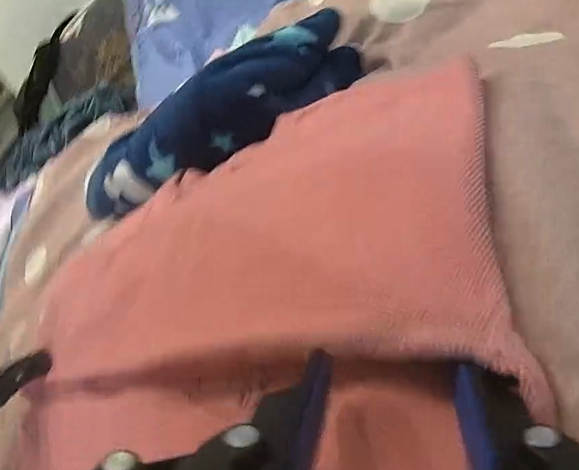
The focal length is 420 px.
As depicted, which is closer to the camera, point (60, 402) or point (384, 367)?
point (384, 367)

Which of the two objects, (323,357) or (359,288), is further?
(359,288)

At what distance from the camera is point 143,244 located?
29.1cm

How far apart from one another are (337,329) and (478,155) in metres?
0.082

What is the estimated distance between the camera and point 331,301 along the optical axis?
145 millimetres

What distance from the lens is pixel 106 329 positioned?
25.8cm

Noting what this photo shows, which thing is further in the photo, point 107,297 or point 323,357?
point 107,297

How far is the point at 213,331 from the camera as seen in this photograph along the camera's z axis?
179 mm

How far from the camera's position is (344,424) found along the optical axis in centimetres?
11.6

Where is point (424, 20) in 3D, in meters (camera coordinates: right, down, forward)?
(0.132, -0.233, 0.390)

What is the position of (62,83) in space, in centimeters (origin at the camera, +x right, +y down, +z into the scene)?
(-80.3, -50.4, 120.9)

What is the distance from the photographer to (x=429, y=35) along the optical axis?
1.255 ft

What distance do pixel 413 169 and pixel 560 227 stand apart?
0.219 ft

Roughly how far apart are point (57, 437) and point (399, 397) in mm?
258

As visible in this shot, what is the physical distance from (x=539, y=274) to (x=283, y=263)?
104 mm

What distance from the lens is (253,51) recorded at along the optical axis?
1.128ft

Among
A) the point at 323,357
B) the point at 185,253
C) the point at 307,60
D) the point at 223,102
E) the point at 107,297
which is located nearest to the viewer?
the point at 323,357

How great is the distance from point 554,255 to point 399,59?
1.115ft

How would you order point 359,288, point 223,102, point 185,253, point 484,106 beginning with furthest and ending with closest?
1. point 223,102
2. point 185,253
3. point 484,106
4. point 359,288

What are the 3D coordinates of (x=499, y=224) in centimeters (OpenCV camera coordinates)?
(6.6, -0.4, 12.1)

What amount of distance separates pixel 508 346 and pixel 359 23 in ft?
1.421

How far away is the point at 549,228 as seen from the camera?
10.9 cm

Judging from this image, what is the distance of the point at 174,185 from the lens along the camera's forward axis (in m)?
0.345
